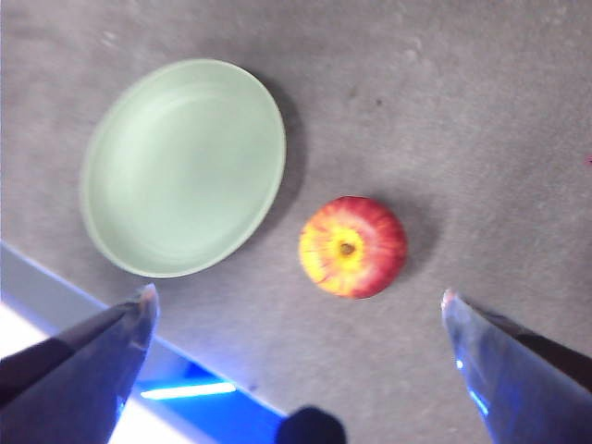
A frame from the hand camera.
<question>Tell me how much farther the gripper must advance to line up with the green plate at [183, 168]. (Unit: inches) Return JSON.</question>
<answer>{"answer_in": 10.6}</answer>
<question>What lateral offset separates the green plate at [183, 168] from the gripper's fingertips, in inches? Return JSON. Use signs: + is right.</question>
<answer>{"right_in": -4.4}</answer>
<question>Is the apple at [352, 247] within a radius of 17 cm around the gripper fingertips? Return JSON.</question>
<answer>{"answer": true}</answer>
